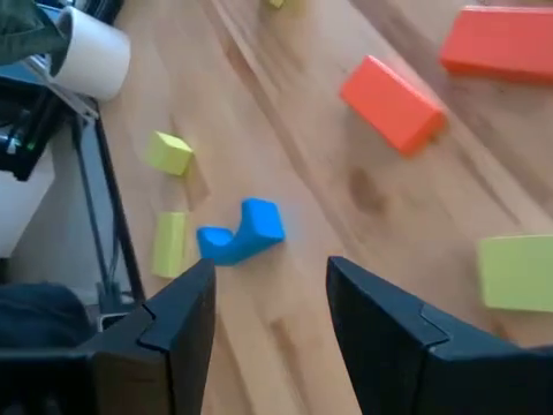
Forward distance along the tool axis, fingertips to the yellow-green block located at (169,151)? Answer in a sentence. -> In the pointing direction, the distance still to close between the jaws and the yellow-green block located at (169,151) is 9.9 in.
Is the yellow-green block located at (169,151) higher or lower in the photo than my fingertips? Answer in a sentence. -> The yellow-green block located at (169,151) is higher in the photo.
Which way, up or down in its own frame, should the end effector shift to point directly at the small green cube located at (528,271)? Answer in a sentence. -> For pointing at the small green cube located at (528,271), the required vertical shift in the gripper frame is down.
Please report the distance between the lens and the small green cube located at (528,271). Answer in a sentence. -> The camera is separated from the small green cube located at (528,271) by 6.9 in.
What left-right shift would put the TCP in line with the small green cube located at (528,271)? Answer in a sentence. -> Seen from the wrist camera, the small green cube located at (528,271) is offset from the fingertips by 5.0 in right.
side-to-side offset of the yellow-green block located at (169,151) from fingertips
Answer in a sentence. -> The horizontal offset in the image from the tool tip to the yellow-green block located at (169,151) is 3.0 in left.
